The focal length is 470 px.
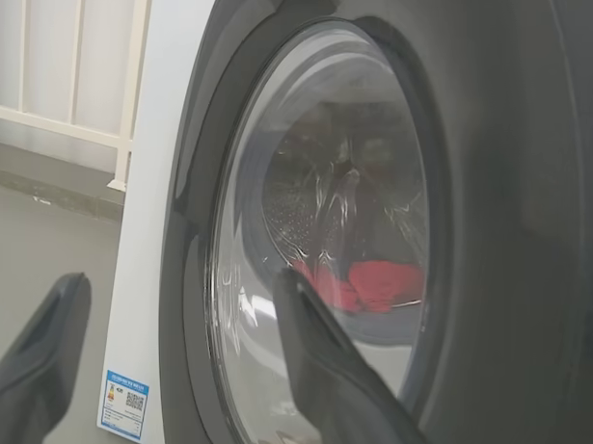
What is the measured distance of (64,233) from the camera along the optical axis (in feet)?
3.746

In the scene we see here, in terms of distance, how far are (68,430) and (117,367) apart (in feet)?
0.520

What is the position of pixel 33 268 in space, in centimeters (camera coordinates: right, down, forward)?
(-59.1, 11.1, 97.3)

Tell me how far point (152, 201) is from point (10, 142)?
1.089m

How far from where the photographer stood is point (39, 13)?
3.555 feet

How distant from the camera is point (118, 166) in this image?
1.299 metres

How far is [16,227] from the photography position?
1105mm

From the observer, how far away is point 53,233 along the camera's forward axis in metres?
1.128

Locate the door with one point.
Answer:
(527, 161)

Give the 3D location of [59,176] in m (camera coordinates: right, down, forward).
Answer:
(-0.687, -0.131, 1.268)

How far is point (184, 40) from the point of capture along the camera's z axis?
458mm

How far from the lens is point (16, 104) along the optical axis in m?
1.198

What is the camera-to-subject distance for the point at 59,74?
3.784 feet

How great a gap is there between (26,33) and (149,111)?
2.962 ft
